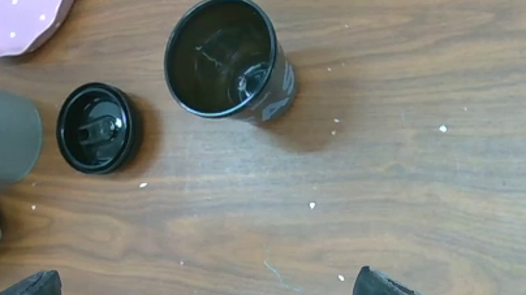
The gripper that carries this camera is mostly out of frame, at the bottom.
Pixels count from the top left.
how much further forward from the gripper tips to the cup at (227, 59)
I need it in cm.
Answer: 29.7cm.
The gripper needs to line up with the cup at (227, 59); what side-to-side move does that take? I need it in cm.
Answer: It's 1.5cm to the right.
